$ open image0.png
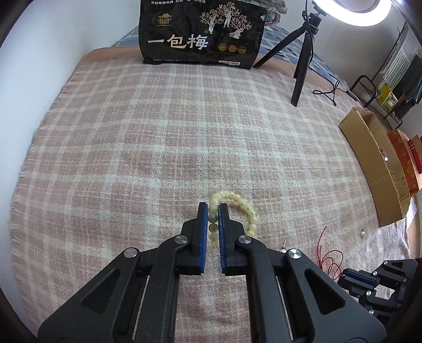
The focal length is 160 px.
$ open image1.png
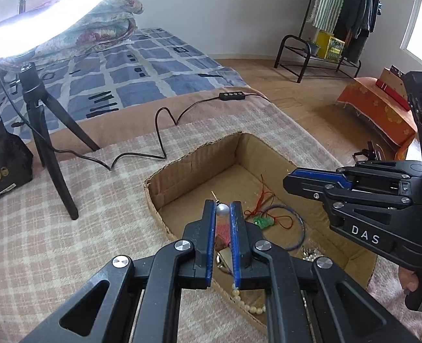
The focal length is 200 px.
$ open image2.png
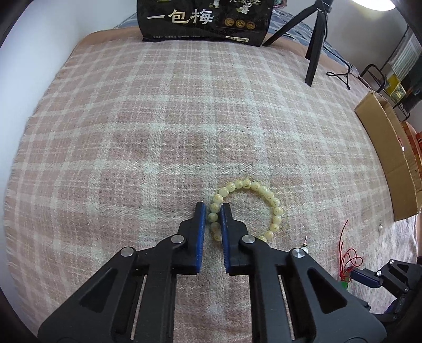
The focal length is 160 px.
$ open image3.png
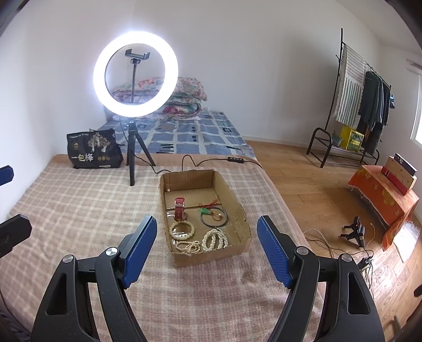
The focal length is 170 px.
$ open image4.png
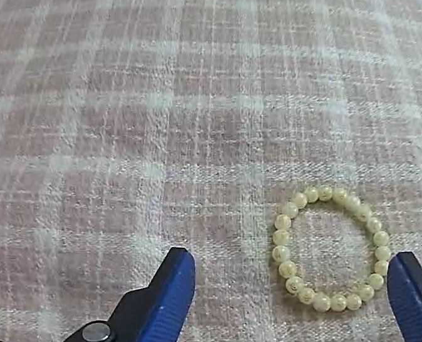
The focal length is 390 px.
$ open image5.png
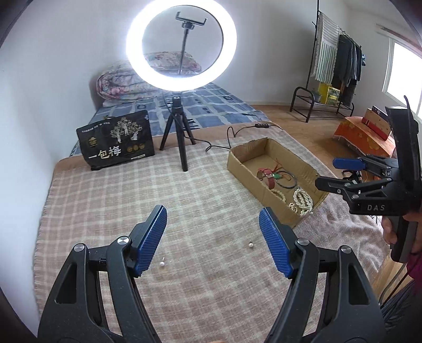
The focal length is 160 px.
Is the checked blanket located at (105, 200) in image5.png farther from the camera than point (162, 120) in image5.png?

No.

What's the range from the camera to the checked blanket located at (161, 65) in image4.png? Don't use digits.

Two hundred fourteen millimetres.

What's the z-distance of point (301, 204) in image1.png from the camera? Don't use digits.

Two hundred fifty-seven millimetres.

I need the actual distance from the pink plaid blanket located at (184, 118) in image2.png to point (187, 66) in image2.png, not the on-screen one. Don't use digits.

Ninety-six millimetres.

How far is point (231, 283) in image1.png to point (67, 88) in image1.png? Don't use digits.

Six hundred forty-seven millimetres.

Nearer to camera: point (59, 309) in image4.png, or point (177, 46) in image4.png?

Point (59, 309) in image4.png.

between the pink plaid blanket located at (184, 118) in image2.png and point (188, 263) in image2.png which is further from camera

The pink plaid blanket located at (184, 118) in image2.png.

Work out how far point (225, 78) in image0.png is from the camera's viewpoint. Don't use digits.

Two hundred sixty-three millimetres.

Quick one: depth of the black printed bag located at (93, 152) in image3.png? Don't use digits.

Five hundred eight millimetres.

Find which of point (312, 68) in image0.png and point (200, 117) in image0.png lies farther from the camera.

Point (312, 68) in image0.png.

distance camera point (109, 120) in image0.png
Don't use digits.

One hundred eighty millimetres.

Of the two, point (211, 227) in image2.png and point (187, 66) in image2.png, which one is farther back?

Point (187, 66) in image2.png.

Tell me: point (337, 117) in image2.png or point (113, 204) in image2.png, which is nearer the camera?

Point (113, 204) in image2.png.

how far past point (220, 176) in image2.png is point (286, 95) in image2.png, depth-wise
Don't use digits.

Fifty-seven millimetres.

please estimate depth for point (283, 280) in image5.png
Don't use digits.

Two hundred twenty-nine millimetres.

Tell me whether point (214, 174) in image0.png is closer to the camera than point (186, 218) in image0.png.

No.

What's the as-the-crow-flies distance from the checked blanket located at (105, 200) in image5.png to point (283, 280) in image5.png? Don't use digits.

Four hundred forty millimetres.

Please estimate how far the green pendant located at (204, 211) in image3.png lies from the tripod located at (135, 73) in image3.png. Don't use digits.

Four hundred twenty-seven millimetres.

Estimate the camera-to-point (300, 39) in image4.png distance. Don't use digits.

Two hundred twenty-six millimetres.

